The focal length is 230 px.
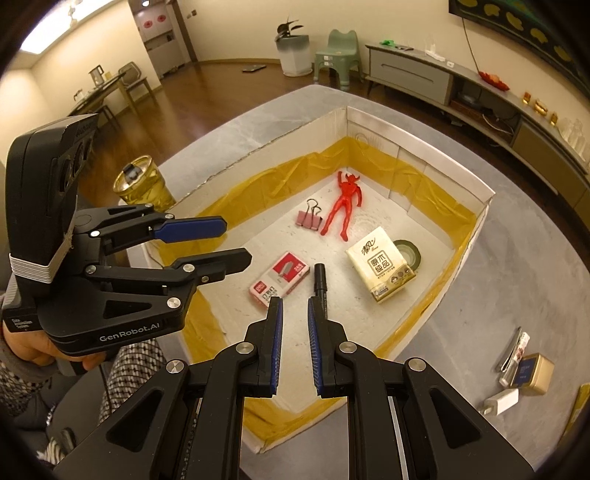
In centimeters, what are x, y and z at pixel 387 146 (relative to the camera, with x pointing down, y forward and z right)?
(-12.4, 25.2, 12.1)

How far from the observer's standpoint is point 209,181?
0.23m

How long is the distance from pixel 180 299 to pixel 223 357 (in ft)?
0.15

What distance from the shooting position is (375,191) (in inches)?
12.85

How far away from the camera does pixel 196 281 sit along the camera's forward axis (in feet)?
0.41

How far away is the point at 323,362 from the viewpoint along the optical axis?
0.07m

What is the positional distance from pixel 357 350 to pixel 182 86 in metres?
3.81

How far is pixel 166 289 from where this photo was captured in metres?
0.11

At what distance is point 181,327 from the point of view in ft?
0.34

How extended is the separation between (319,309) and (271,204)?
0.728ft

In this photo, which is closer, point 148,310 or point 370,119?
point 148,310

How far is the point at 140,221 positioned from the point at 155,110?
307.9cm

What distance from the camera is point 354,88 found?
59.86 inches

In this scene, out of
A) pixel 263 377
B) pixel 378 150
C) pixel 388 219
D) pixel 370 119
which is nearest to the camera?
pixel 263 377

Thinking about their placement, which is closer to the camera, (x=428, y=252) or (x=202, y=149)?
(x=428, y=252)

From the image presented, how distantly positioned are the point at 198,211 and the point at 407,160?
10.03 inches

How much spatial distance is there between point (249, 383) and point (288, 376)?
182 millimetres

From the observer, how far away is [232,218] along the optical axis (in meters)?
0.28

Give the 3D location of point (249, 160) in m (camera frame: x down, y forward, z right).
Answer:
(-0.094, 0.241, -0.047)

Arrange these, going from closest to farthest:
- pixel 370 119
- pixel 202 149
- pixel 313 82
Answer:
1. pixel 370 119
2. pixel 202 149
3. pixel 313 82

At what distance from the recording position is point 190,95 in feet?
7.01

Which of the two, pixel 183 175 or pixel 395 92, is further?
pixel 395 92

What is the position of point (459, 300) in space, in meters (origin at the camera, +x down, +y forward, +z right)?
(0.071, 0.225, 0.212)
